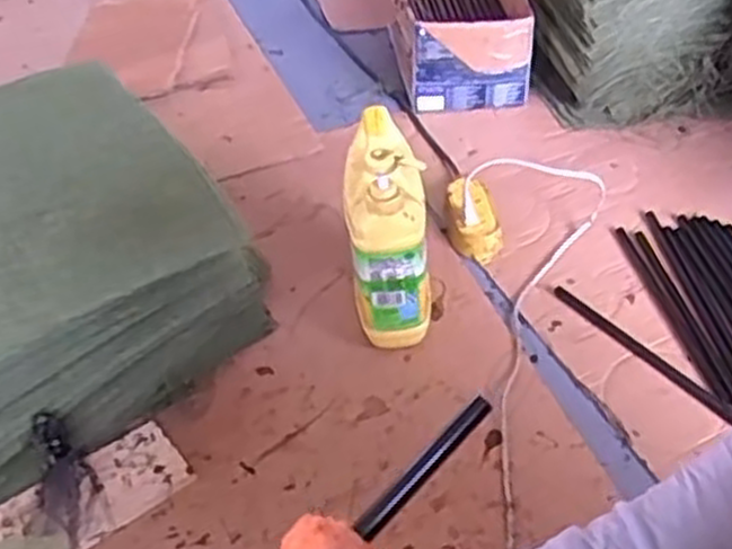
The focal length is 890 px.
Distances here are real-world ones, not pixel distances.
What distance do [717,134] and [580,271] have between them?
1.163 feet

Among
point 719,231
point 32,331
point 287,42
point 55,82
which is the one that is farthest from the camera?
point 287,42

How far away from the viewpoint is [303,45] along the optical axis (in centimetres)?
141.2

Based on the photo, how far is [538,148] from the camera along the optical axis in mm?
1183

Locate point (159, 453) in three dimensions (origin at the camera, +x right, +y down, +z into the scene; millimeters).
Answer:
(-184, 162, 850)

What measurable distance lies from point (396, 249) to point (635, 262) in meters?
0.331

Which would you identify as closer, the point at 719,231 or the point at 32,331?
the point at 32,331

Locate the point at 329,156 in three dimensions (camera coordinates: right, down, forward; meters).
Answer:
(-0.045, -0.156, 1.175)

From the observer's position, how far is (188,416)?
2.917 feet

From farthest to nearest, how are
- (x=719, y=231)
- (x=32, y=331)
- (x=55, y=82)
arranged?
(x=719, y=231) > (x=55, y=82) > (x=32, y=331)

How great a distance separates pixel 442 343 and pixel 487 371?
0.062 metres

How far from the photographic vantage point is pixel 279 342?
0.958 meters

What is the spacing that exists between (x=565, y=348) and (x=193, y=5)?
914mm

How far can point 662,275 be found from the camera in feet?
3.221

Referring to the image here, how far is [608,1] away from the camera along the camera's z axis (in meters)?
1.078

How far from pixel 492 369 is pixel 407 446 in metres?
0.122

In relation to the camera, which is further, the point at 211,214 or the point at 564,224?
the point at 564,224

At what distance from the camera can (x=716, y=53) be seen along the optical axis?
115.7 cm

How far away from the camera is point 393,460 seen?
2.763ft

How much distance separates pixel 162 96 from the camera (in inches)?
50.98

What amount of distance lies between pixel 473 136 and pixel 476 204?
19.5 centimetres

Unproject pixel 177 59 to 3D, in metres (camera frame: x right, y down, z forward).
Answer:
(-0.280, -0.325, 1.365)

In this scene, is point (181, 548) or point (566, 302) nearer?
point (181, 548)
